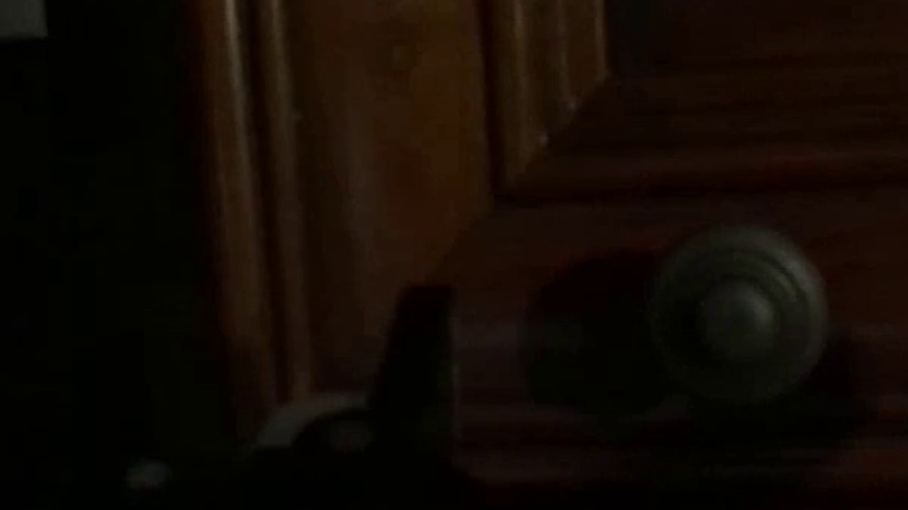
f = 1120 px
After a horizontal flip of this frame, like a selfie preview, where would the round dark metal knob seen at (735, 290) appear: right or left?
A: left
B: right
A: left
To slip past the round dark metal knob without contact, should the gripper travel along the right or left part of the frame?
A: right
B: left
B: left
